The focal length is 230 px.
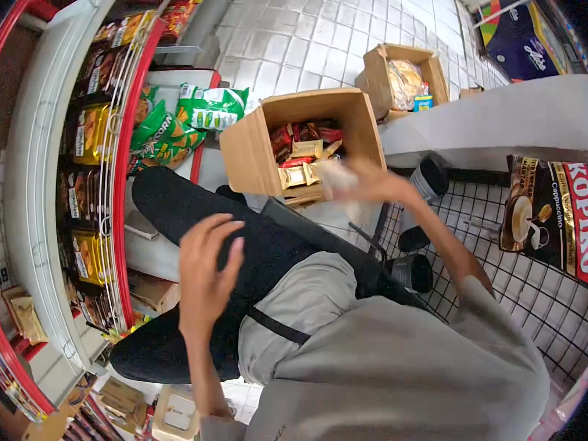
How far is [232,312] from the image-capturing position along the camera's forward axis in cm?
48.6

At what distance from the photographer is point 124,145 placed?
394mm

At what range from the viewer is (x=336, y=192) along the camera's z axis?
16.97 inches

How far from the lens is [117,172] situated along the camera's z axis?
398 millimetres

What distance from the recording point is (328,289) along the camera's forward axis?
414 mm

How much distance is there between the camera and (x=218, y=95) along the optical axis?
68.3cm

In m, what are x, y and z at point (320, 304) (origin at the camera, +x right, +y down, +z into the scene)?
(0.049, 0.156, 0.399)

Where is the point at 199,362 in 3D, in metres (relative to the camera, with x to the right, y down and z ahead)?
(-0.156, 0.240, 0.300)

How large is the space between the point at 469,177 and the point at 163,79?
118.7cm

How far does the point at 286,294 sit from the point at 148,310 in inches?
27.03

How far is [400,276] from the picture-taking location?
642mm

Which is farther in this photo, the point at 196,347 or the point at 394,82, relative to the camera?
the point at 394,82

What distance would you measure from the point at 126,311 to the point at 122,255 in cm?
17.4

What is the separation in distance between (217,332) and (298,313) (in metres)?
0.235

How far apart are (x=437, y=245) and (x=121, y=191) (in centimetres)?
68.1

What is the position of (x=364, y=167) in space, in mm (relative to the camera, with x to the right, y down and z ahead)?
(132, -99, 402)

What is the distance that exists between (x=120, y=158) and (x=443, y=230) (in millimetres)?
676

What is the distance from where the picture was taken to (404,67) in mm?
712

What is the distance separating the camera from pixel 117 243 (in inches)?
17.10
